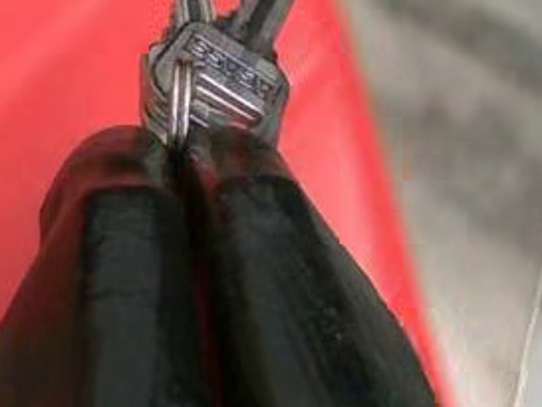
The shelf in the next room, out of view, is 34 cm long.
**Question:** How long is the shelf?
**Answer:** The shelf is 34 cm long.

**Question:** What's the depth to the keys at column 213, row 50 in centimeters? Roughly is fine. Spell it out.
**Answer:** ten centimetres

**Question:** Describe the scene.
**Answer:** Two gripper fingers reach up from the bottom of the photo towards a bunch of metal keys. Behind them is a smooth red surface, with a blurry grey area to the right.

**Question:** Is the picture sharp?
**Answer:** No, it is rather soft and blurry, especially in the background.

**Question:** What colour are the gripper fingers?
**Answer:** Black

